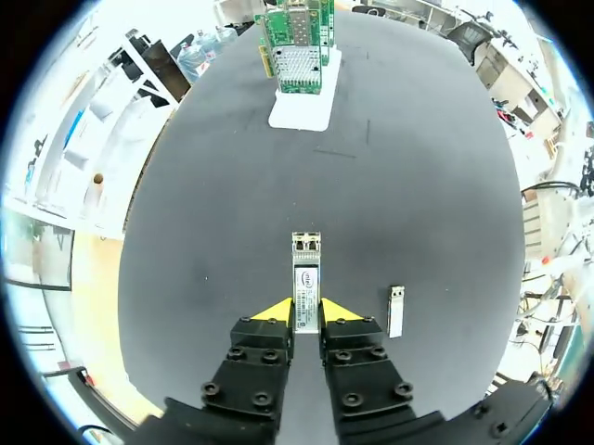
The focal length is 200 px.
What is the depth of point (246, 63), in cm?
28.2
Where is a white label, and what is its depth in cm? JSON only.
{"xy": [306, 275], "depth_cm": 10.4}
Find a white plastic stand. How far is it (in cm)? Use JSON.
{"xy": [298, 111], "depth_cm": 23.5}
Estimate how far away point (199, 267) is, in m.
0.205
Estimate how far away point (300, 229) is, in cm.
20.7
